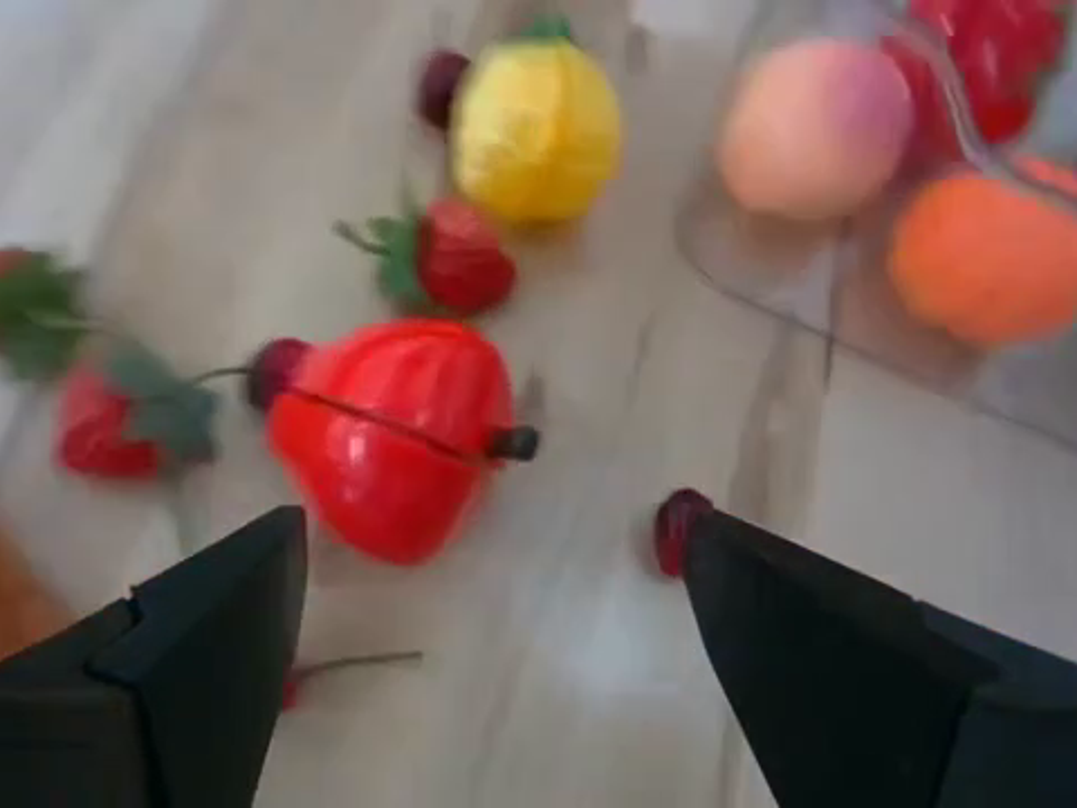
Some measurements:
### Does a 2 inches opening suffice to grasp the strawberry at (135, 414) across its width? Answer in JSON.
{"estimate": true}

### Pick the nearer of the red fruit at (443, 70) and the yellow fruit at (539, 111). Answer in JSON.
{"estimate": "yellow fruit"}

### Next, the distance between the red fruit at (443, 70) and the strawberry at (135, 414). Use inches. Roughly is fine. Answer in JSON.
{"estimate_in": 6}

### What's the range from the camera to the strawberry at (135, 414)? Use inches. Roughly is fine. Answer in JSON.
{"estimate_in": 7}

